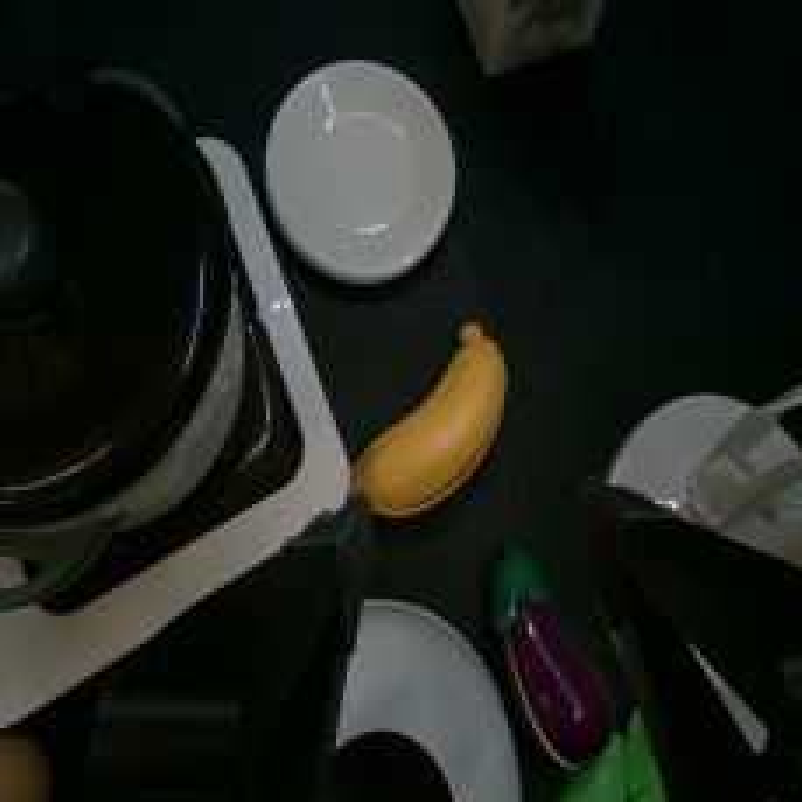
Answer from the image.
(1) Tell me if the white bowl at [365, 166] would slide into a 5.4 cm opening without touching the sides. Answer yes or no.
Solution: no
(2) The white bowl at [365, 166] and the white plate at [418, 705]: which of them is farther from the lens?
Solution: the white bowl
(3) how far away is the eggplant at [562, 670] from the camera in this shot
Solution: 23.4 cm
